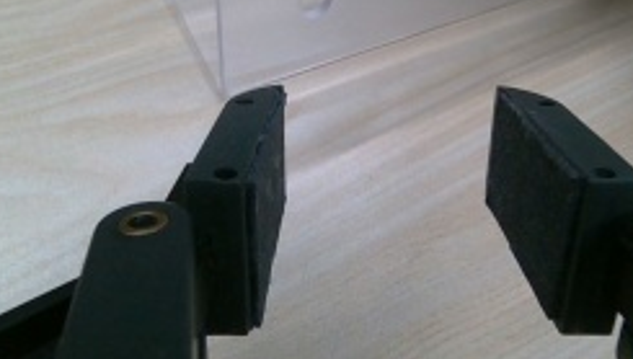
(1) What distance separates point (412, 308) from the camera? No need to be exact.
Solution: The camera is 15 cm from point (412, 308).
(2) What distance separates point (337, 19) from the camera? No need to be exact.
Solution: The camera is 16 cm from point (337, 19).
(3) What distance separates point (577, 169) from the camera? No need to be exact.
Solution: The camera is 8 cm from point (577, 169).
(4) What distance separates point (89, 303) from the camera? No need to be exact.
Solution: The camera is 6 cm from point (89, 303).
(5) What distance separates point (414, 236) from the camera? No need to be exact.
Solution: The camera is 16 cm from point (414, 236).
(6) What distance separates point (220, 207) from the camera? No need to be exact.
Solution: The camera is 8 cm from point (220, 207).
